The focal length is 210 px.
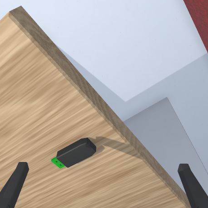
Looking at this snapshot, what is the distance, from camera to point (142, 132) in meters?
1.045

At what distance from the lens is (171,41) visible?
958 mm

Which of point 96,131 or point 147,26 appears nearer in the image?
point 96,131

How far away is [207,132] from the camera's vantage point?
1.276m

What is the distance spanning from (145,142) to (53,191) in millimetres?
789

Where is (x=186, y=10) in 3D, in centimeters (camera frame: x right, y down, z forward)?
(35.3, -40.2, 88.5)

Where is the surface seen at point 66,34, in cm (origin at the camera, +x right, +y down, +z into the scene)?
(-17.1, -31.4, 92.9)

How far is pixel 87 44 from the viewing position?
3.137ft

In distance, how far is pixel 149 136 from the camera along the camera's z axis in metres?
0.994

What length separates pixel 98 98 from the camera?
7.79 inches

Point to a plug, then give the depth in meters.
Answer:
(74,153), 0.196 meters

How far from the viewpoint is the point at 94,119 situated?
186 millimetres

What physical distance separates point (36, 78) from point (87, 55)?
851 millimetres

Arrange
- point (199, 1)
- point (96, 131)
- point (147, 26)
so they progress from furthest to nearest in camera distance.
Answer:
1. point (147, 26)
2. point (199, 1)
3. point (96, 131)

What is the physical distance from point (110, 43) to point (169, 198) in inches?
31.73

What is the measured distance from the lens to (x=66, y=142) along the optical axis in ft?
0.660

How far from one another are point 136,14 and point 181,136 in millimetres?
560

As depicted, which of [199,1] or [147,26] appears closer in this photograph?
[199,1]
